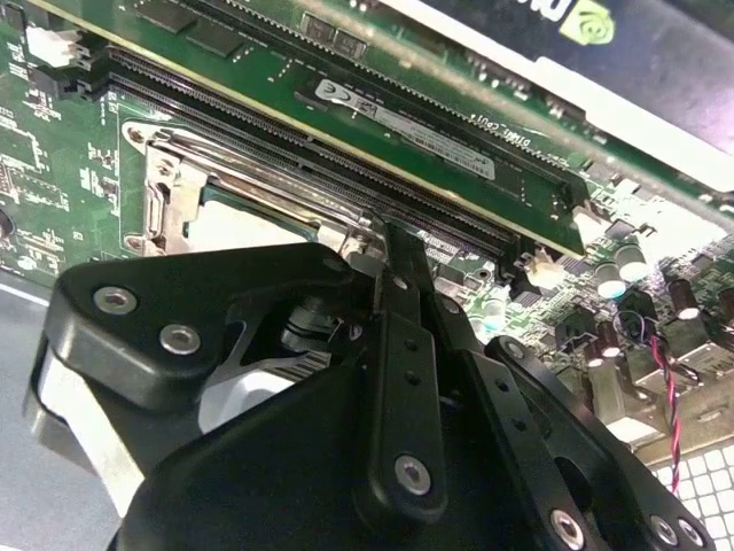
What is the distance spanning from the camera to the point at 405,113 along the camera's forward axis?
117mm

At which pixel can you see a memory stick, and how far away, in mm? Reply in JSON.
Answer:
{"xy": [401, 114], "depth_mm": 116}

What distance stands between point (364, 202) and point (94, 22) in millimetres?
85

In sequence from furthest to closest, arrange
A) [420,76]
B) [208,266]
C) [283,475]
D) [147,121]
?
1. [147,121]
2. [420,76]
3. [208,266]
4. [283,475]

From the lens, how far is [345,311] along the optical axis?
0.117 metres

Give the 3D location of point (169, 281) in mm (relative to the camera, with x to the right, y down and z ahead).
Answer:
(-35, 2, 81)

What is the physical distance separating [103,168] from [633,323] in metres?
0.193

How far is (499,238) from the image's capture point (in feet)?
0.493

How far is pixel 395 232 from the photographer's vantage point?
14.6cm

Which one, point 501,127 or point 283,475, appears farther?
point 501,127

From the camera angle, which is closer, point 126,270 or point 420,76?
point 126,270

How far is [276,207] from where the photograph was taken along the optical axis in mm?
153

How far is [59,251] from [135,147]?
3.48 inches

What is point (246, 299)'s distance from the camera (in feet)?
0.294

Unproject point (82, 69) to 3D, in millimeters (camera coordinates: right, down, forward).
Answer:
(-78, -56, 123)

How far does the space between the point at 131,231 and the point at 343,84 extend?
0.390ft

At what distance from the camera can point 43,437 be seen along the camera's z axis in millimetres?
78

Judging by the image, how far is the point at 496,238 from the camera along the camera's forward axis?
15.1 cm
